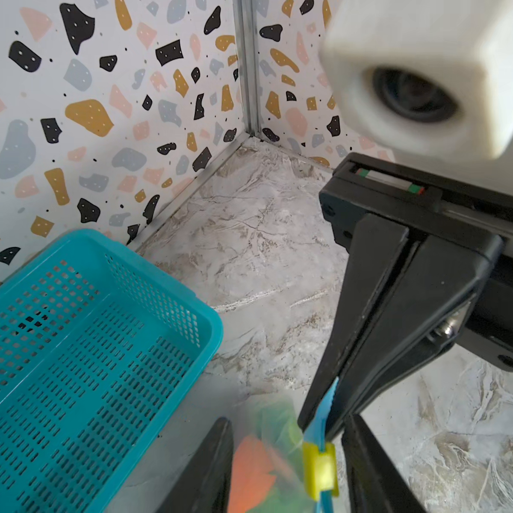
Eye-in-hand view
Gripper-frame vertical error to the yellow slider at (x=319, y=471)? Answer: 0.3 centimeters down
Relative to the claw's center line in the wrist camera, how far up or down is the light blue zipper at (x=325, y=400)? Answer: 0.5 centimeters up
hmm, the light blue zipper at (x=325, y=400)... left of my hand or right? Answer: right
Along the line the hand is pointing, how far ahead of the fingertips does the light blue zipper at (x=325, y=400) lie? Answer: 0.9 centimeters
Is the tool tip left of the yellow slider at (x=319, y=471)? (Y/N) Answer: Y
